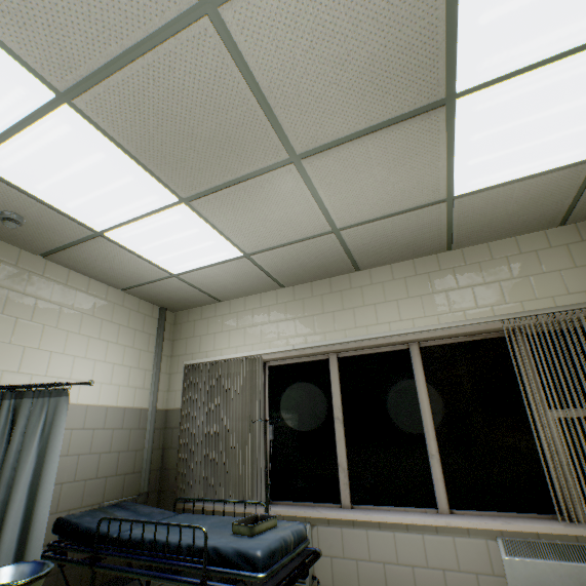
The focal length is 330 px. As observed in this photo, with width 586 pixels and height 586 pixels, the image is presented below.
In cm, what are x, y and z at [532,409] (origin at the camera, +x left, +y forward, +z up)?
(-220, 306, -108)

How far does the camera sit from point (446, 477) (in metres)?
3.14

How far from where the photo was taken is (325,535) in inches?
126

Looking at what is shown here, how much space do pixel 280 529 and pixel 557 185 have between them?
348 cm

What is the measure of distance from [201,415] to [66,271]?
7.67 ft

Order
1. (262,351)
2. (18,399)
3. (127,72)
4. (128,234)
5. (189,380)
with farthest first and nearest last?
(189,380)
(262,351)
(128,234)
(18,399)
(127,72)

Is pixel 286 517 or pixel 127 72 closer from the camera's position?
pixel 127 72

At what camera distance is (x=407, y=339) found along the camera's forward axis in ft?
11.6

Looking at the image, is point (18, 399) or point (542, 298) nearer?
point (18, 399)

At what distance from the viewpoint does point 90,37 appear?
1.60 m

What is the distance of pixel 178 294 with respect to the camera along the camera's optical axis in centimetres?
440

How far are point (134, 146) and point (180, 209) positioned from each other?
0.68 metres

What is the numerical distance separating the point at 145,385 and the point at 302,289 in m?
2.44

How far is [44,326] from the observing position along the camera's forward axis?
3.26 metres

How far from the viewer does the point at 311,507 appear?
3.43 meters

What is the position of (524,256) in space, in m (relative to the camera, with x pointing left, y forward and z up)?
(-2.33, 3.40, 0.37)

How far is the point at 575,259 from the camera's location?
3.22m

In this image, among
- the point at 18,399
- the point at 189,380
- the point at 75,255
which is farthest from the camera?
the point at 189,380

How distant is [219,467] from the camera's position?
12.5 feet

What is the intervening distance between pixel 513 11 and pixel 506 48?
0.57ft

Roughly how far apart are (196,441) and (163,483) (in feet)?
2.40

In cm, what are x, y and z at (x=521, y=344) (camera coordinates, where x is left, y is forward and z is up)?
(-208, 304, -47)
